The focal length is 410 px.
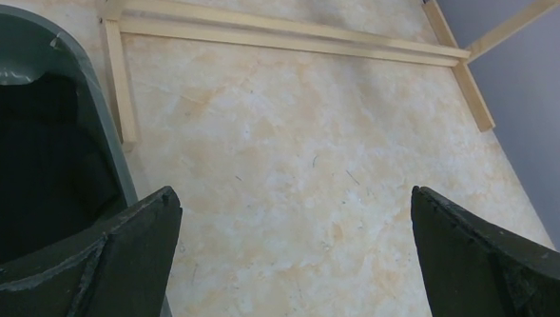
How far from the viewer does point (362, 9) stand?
26.01 inches

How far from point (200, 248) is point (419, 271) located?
0.901ft

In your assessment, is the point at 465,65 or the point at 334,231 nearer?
the point at 334,231

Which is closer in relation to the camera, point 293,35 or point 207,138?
point 207,138

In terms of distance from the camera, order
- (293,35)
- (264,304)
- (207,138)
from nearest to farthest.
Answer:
(264,304) → (207,138) → (293,35)

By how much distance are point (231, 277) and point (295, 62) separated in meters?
0.285

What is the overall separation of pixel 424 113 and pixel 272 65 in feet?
0.882

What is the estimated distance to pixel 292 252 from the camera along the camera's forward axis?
417 millimetres

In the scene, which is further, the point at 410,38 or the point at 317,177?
the point at 410,38

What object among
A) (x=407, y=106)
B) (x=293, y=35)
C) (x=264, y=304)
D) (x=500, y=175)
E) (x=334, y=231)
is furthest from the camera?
(x=500, y=175)

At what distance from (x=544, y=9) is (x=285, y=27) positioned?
0.416 metres

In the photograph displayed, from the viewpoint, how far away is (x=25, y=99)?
0.321 meters

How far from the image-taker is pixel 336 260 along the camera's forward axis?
439mm

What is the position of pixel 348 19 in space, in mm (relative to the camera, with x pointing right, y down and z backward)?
(107, -216, -630)

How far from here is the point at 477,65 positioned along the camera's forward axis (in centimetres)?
78.5

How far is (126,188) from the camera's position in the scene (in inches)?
11.64

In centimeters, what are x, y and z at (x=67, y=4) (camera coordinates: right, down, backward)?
(-20.7, -15.0, -39.9)

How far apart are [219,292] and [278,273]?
2.46 inches

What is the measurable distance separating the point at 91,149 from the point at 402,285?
359 millimetres

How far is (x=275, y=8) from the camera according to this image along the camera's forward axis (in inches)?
21.76

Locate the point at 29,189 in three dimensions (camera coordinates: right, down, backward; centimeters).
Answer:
(-17.6, 2.2, -29.4)

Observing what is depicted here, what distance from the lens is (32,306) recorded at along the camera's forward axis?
0.069m

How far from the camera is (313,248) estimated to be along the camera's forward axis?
1.414ft
